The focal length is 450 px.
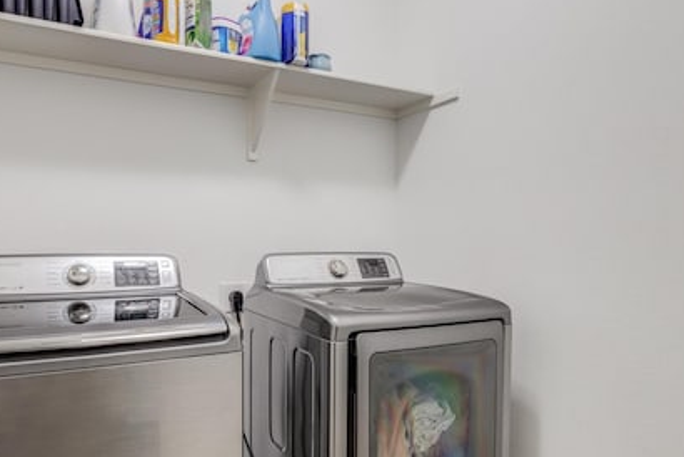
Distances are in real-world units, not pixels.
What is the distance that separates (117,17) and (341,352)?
119 cm

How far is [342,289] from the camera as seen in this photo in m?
1.56

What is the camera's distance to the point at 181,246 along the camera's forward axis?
1618 millimetres

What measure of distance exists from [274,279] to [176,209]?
0.46m

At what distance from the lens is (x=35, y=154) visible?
1392 mm

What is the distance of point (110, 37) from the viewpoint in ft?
4.08

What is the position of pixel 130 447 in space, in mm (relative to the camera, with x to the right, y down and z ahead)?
(-410, 424, 840)

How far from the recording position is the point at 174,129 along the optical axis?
162 cm

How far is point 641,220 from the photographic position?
4.07 ft

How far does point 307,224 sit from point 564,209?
951 millimetres

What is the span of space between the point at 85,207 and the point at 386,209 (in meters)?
1.25

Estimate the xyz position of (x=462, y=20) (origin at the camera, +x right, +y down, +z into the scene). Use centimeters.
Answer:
(46, -80, 178)

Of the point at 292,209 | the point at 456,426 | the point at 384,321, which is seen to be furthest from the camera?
the point at 292,209

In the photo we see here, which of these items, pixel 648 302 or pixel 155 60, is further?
pixel 155 60

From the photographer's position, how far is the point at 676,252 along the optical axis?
1.17 meters

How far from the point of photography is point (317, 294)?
4.55ft

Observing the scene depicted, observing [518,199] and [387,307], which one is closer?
[387,307]

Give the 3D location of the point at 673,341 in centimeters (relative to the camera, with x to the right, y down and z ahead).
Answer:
(81, 28, 117)

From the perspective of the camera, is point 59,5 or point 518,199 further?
point 518,199

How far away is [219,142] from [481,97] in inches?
39.1

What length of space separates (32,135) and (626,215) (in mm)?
1785

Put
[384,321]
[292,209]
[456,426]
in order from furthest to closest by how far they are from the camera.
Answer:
[292,209]
[456,426]
[384,321]

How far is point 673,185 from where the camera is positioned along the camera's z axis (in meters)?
1.18
